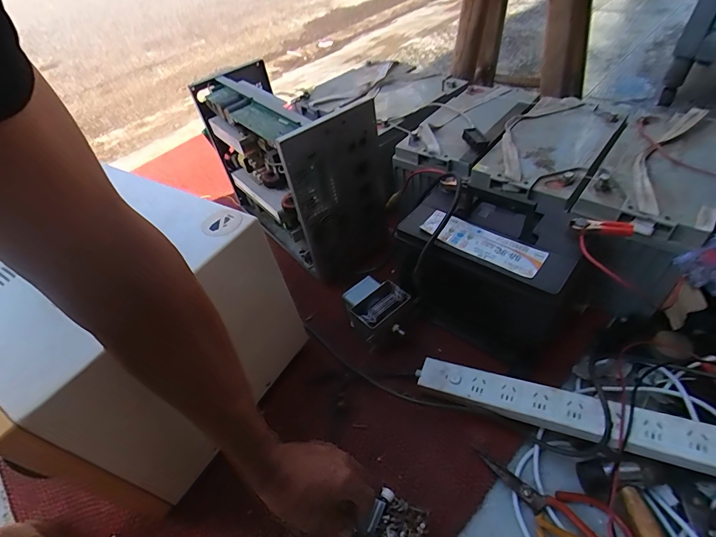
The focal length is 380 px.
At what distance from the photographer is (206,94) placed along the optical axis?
2.648ft

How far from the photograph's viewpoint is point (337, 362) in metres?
0.67

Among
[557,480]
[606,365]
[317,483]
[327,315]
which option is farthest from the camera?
[327,315]

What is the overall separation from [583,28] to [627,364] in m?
0.75

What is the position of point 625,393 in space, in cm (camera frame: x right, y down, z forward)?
(39.0, 18.3, 55.5)

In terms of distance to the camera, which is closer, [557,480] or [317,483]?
[317,483]

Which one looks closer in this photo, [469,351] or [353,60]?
[469,351]

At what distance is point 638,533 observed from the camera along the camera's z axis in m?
0.44

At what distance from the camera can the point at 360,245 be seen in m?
0.81

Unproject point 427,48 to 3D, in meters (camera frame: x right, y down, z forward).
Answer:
(0.319, -1.012, 1.752)

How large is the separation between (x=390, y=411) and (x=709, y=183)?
0.57m

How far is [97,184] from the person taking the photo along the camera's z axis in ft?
0.83

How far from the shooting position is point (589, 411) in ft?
1.64

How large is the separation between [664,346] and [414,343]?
36.9cm

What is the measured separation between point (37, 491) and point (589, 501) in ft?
2.58

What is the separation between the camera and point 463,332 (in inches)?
25.47

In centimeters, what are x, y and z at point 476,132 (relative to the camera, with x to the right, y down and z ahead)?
(21.6, -24.8, 69.5)

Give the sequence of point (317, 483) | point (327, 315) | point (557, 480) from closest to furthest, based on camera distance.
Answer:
1. point (317, 483)
2. point (557, 480)
3. point (327, 315)

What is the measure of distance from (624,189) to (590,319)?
22.0 cm

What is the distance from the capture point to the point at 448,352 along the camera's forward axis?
26.03 inches

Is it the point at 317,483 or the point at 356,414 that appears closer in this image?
the point at 317,483

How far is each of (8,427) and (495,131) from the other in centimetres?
78.5

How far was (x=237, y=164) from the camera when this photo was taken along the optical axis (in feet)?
2.88
